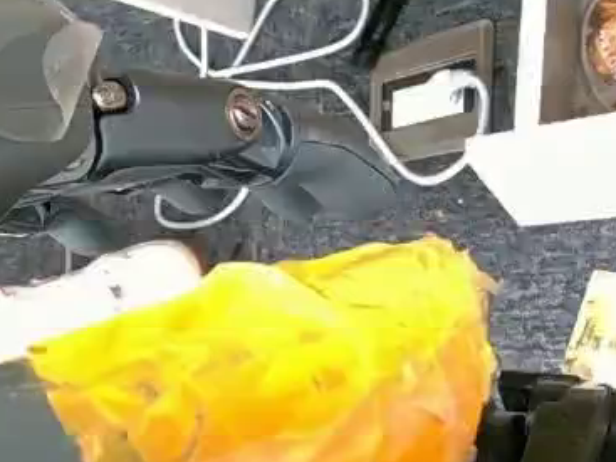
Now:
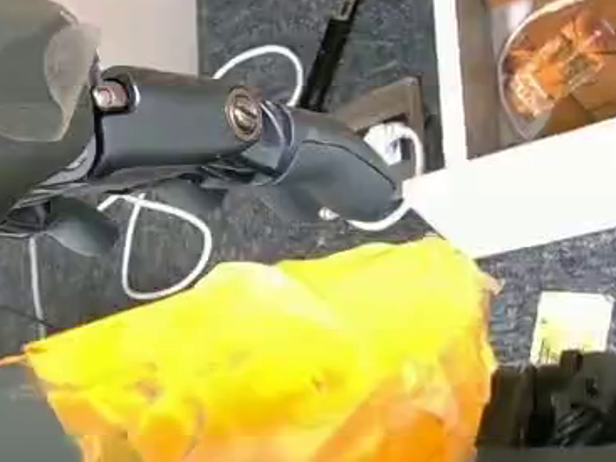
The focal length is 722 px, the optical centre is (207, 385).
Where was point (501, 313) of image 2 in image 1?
[546, 287]
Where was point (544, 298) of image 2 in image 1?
[595, 276]
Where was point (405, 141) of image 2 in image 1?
[469, 92]
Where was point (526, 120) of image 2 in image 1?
[606, 82]
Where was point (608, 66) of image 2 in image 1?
out of view
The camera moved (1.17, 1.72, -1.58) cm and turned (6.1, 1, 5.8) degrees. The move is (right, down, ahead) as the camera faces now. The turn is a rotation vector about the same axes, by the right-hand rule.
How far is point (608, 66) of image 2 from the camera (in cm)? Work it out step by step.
In image 1: out of view, so can't triangulate
Depth ≈ 57.0 cm
